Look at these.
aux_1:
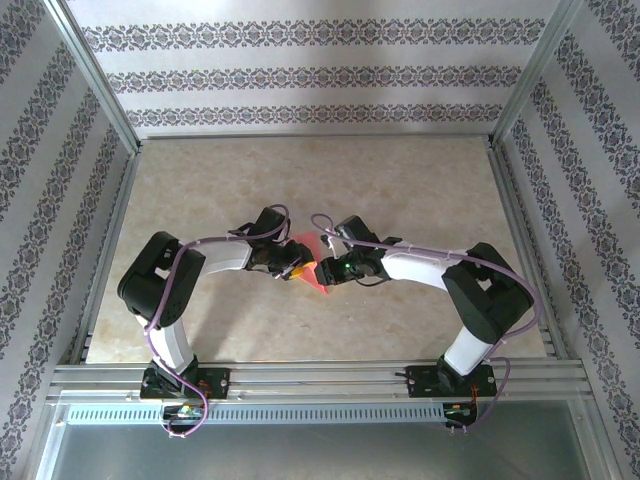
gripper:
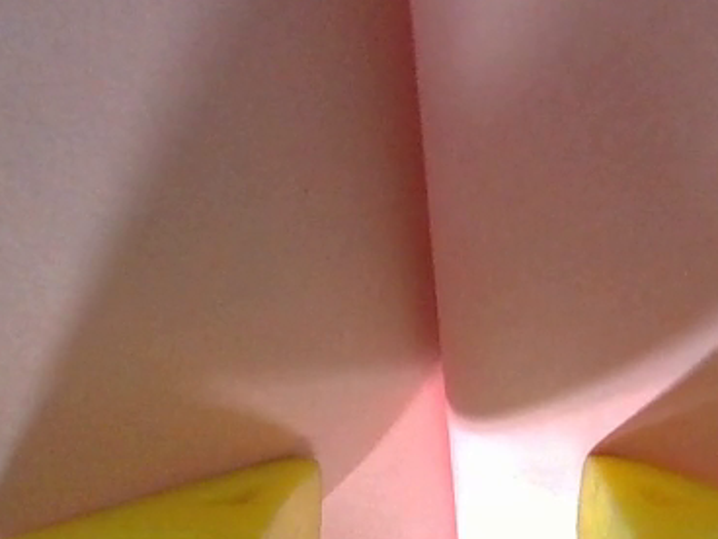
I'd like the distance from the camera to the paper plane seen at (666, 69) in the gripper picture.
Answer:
~0.083 metres
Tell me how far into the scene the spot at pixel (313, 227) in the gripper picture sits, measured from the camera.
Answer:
~0.076 metres
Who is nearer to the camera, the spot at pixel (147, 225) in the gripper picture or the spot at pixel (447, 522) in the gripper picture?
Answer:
the spot at pixel (147, 225) in the gripper picture
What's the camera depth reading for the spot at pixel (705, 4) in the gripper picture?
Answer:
~0.082 metres
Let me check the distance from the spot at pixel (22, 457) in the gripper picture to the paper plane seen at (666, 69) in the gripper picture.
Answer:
~0.076 metres
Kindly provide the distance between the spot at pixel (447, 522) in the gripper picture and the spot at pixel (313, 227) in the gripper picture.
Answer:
~0.059 metres
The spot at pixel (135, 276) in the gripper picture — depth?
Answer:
~0.068 metres
